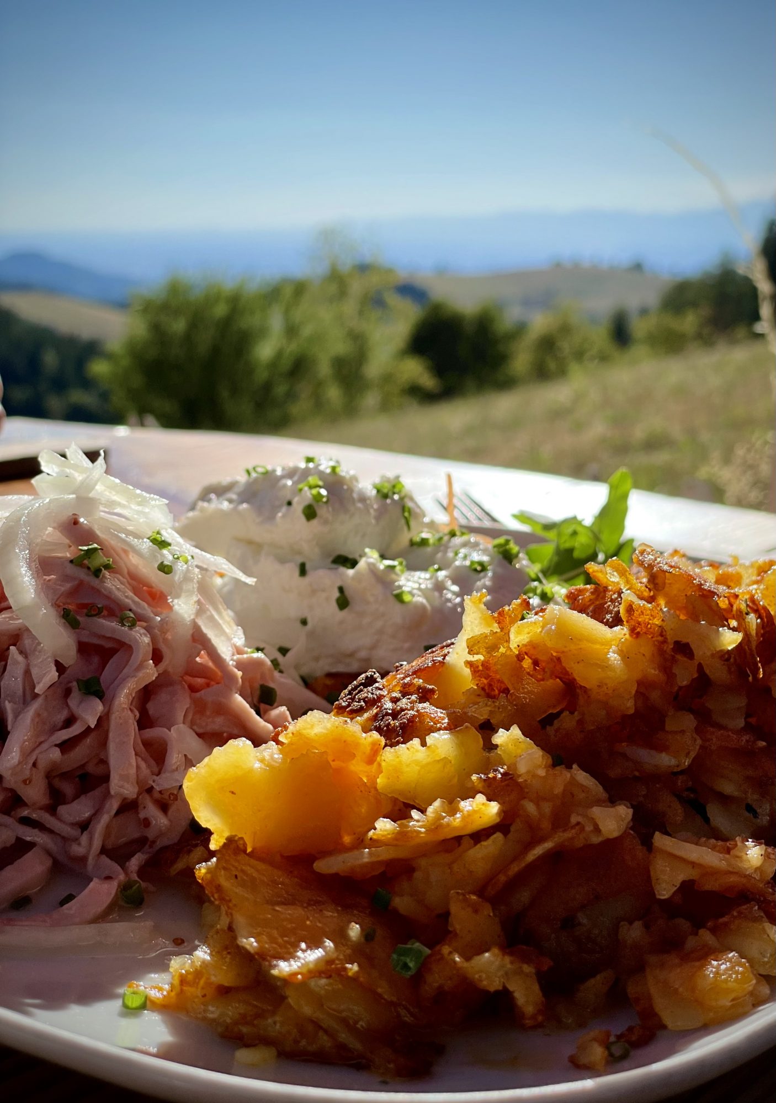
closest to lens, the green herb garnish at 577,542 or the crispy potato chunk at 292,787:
crispy potato chunk
